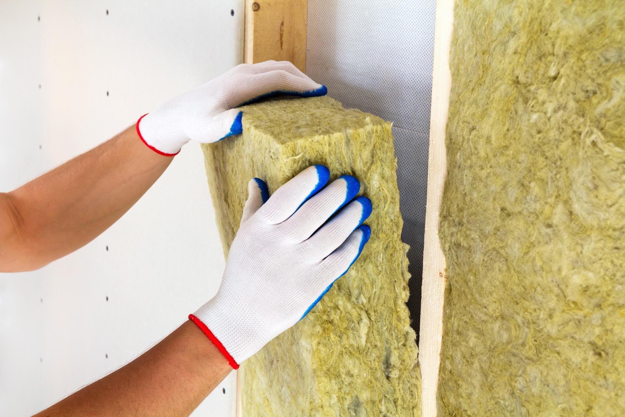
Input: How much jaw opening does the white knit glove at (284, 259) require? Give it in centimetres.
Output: 11.0 cm
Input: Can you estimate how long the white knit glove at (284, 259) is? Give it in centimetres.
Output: 22.0 cm
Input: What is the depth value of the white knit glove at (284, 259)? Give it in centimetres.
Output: 61.6 cm
